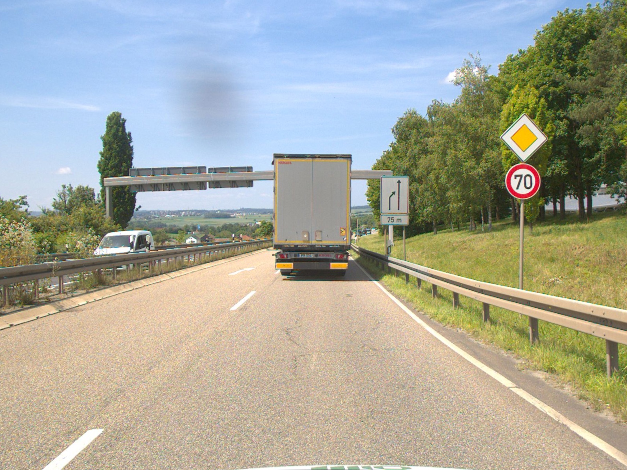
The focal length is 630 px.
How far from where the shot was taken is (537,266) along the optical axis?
739 inches

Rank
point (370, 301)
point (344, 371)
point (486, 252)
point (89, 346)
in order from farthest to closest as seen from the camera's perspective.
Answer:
1. point (486, 252)
2. point (370, 301)
3. point (89, 346)
4. point (344, 371)

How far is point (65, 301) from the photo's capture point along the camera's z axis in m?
13.4

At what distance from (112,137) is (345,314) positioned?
53.1 metres

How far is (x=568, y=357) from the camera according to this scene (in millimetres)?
6922

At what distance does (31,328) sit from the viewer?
409 inches

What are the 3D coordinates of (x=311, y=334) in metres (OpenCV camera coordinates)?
(-0.03, 1.46, 9.75)

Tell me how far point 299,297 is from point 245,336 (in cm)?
609

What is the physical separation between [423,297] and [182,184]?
1769 inches

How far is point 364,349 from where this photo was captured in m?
8.52

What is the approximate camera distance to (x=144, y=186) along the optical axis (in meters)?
57.1

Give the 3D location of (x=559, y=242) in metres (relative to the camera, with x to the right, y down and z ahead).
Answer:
(8.63, 0.26, 22.05)

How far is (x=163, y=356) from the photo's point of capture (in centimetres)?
794

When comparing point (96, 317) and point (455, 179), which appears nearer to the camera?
point (96, 317)

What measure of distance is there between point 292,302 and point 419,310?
3.08 metres

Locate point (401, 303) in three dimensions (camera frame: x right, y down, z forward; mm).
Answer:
(1968, 1467, 14129)

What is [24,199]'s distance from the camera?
55.3m

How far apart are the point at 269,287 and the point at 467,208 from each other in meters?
24.9

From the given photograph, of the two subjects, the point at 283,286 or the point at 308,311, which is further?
the point at 283,286

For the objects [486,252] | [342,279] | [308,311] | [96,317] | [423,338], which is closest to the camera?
[423,338]

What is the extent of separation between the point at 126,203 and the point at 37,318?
1998 inches

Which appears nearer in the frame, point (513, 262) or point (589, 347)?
point (589, 347)

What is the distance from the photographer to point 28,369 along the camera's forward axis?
23.8 feet
